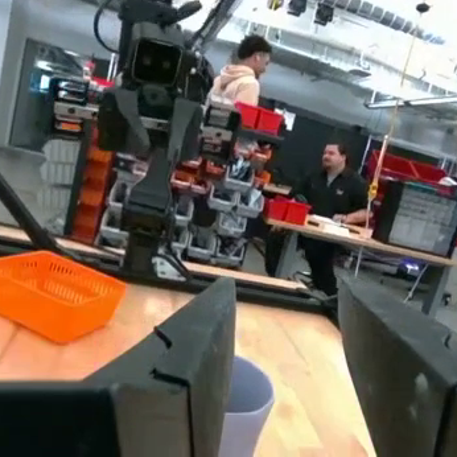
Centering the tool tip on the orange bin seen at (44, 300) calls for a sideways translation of 23.3 centimeters left.
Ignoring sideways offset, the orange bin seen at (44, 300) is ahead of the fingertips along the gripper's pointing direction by 31.6 centimeters.
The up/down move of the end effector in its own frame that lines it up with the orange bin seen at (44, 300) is 19.1 centimeters down.
